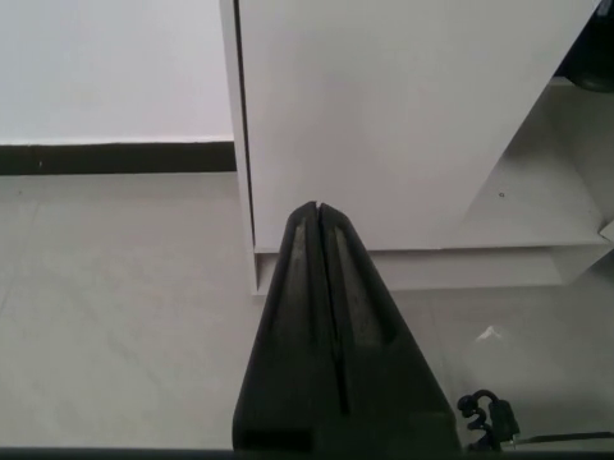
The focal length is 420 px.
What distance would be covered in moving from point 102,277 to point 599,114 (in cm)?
66.5

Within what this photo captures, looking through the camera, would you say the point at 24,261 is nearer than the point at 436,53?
No

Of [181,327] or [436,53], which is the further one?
[181,327]

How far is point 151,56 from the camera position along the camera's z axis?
513mm

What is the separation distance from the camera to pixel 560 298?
0.606 m

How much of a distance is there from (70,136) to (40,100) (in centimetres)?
6.4

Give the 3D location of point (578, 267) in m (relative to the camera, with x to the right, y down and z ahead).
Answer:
(0.361, 0.051, 0.576)

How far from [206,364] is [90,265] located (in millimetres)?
224

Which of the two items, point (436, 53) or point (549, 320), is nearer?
point (436, 53)

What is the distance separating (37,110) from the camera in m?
0.560

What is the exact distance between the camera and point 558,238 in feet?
1.648

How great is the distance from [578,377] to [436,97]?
44.7 cm

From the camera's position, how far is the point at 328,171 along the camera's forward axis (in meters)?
0.363

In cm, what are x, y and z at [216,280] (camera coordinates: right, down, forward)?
(-12.8, 7.0, 57.3)

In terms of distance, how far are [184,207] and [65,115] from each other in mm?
208

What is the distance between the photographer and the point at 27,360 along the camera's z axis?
493 millimetres

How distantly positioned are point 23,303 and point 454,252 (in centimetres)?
59.5

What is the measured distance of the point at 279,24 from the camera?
25.2cm

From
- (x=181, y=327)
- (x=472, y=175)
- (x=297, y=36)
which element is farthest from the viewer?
(x=181, y=327)

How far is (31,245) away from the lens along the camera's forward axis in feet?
1.892

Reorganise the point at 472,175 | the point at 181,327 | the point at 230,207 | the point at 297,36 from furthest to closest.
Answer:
the point at 230,207 → the point at 181,327 → the point at 472,175 → the point at 297,36

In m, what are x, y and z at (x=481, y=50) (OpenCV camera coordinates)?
(0.113, -0.118, 0.281)

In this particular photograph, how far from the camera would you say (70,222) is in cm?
60.2
